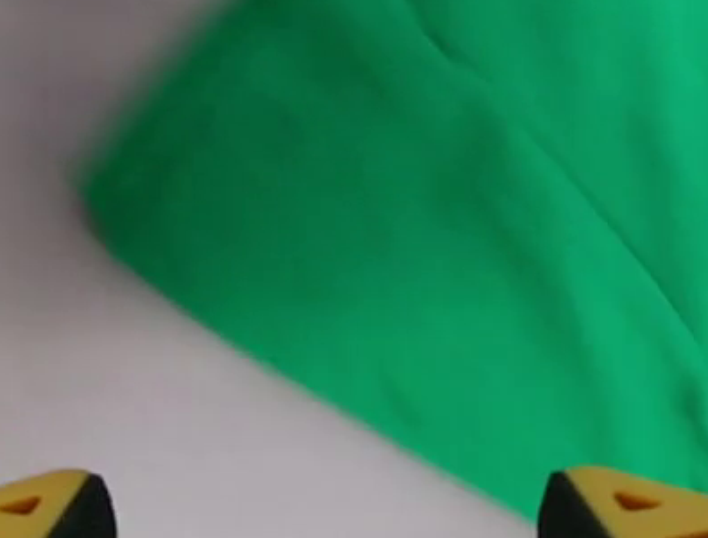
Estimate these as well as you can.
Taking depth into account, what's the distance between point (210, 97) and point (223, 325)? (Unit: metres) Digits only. 0.048
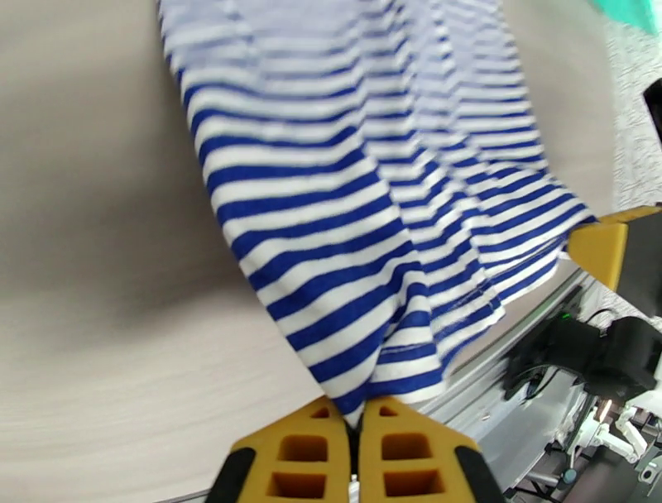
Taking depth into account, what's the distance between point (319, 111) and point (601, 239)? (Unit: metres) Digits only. 0.151
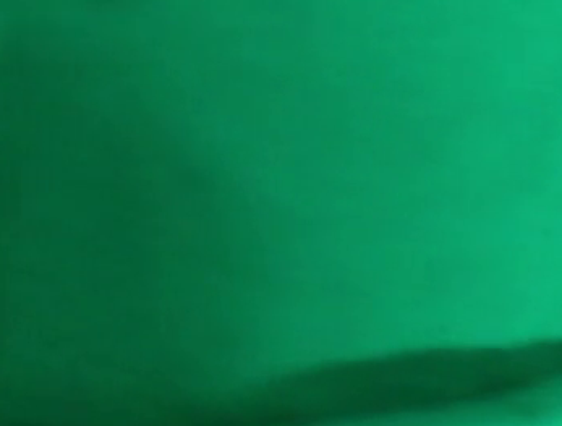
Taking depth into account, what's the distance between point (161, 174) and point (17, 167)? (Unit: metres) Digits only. 0.021
